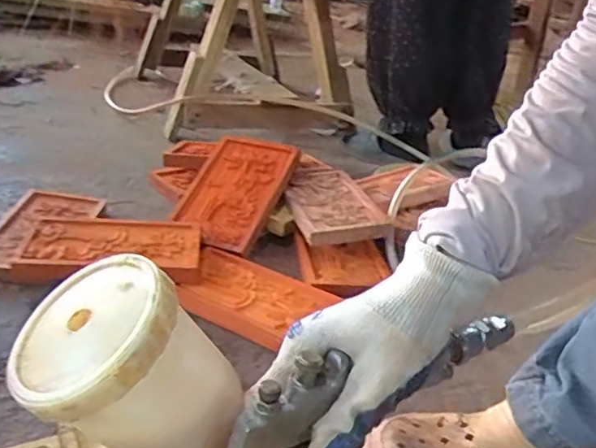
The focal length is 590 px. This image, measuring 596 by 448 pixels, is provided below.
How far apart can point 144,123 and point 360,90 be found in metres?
0.581

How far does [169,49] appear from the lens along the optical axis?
2152 mm

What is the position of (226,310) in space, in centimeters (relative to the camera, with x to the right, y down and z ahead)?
(-9.6, 11.8, 79.8)

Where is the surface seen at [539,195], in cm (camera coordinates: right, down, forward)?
(13.4, -1.6, 32.7)

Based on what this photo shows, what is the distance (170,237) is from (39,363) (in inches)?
23.88

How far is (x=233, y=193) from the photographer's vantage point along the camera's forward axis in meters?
0.998

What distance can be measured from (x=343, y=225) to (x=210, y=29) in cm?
73.6

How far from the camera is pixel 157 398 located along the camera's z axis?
0.953 ft

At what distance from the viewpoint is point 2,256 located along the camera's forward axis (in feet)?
2.796

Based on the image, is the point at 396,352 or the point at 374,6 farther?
the point at 374,6

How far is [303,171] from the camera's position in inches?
44.34

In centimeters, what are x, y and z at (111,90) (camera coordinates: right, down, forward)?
(-57.0, -40.7, 180.9)

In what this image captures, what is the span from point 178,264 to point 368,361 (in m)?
0.566

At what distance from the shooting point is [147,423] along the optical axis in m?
0.293

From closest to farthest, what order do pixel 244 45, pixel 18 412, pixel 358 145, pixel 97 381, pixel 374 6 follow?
pixel 97 381
pixel 18 412
pixel 374 6
pixel 358 145
pixel 244 45

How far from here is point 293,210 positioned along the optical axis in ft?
3.313

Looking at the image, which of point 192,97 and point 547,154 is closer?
point 547,154

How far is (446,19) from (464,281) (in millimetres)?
1105

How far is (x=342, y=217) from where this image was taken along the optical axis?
950mm

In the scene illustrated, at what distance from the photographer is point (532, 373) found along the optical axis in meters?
0.564

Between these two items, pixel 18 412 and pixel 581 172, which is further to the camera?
pixel 18 412

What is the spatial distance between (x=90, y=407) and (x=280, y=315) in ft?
1.753

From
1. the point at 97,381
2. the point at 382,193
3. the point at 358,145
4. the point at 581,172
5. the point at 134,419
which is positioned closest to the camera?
the point at 97,381
